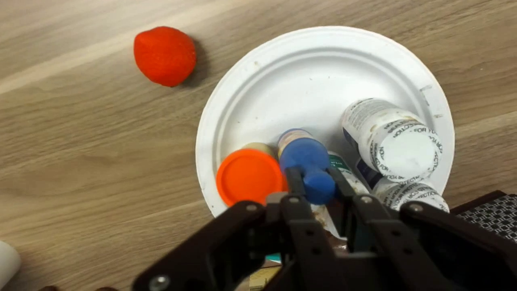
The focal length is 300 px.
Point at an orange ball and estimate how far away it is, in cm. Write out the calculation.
Pixel: (165, 57)
Endpoints: (134, 56), (196, 56)
Apparent size = 196 − 134 = 62 px
Actual size ≈ 4.4 cm
Depth = focal length × actual size ÷ apparent size = 300 × 4.4 ÷ 62 = 21.3 cm
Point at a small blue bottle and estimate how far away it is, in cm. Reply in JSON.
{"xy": [304, 155], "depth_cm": 18.1}
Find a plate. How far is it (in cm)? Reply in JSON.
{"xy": [318, 76], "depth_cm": 25.0}
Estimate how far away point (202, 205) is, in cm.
29.4
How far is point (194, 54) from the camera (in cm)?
22.6
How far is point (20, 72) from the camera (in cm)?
26.0
